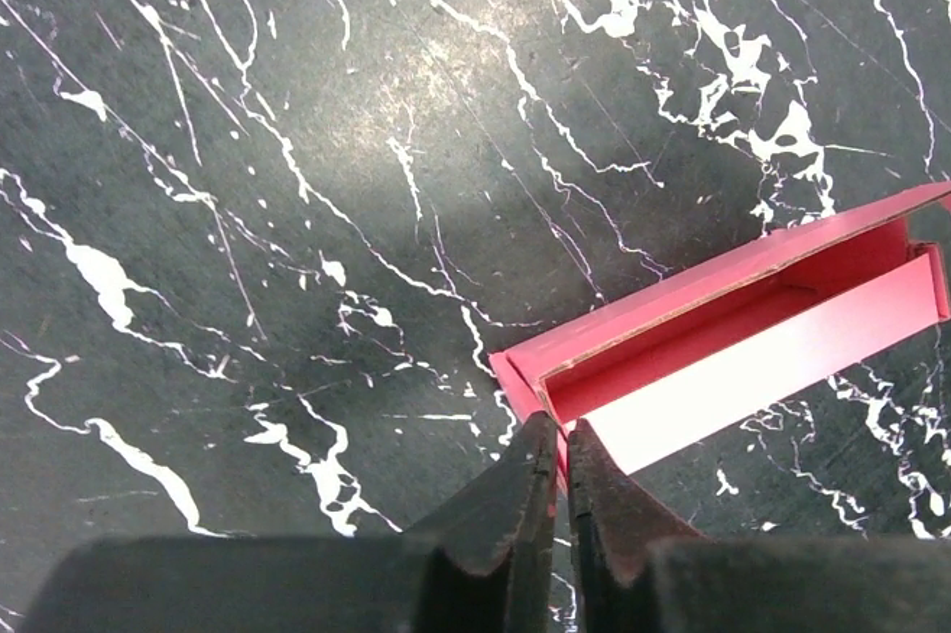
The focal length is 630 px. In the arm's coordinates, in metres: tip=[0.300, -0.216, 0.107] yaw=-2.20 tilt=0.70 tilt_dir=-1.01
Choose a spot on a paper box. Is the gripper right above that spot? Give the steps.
Paper box: at (872, 281)
Spot straight below the gripper: (491, 338)
Error right in the image: about 0.093 m
Error up in the image: about 0.028 m
Image right, in the arm's axes = (cos(yaw), sin(yaw)) = (cos(-2.20), sin(-2.20)) = (-0.589, -0.808)
Image up, in the arm's axes = (-sin(yaw), cos(yaw)) = (0.808, -0.589)
Move = error right * image right + error up * image up = 0.093 * (-0.589, -0.808) + 0.028 * (0.808, -0.589) = (-0.032, -0.092) m
Target = tip + move = (0.300, -0.216) + (-0.032, -0.092) = (0.268, -0.308) m
Distance to move = sqrt((-0.032)^2 + (-0.092)^2) = 0.097 m
Lined up (within 0.02 m)? 0.097 >= 0.02, so no
